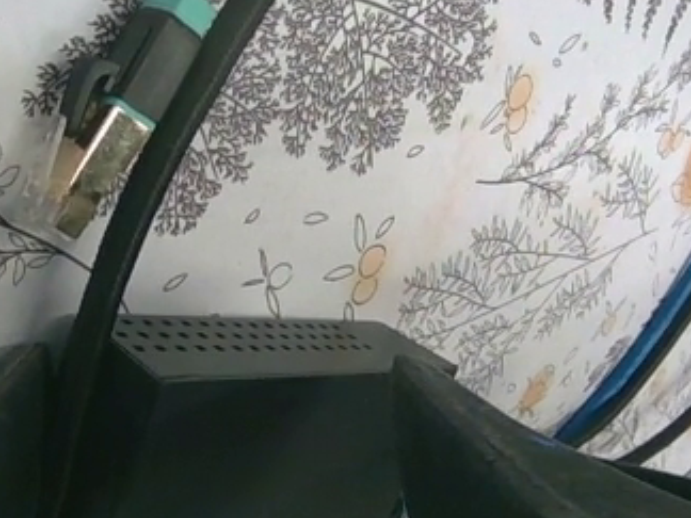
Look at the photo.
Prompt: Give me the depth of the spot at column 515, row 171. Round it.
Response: 24cm, roughly.

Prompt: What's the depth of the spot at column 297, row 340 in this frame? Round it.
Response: 17cm from the camera.

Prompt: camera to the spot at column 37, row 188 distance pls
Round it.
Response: The camera is 13cm from the spot at column 37, row 188.

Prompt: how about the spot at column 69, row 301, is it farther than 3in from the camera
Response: yes

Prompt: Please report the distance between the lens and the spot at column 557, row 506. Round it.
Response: That's 8cm.

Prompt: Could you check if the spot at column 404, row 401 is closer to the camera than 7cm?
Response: no

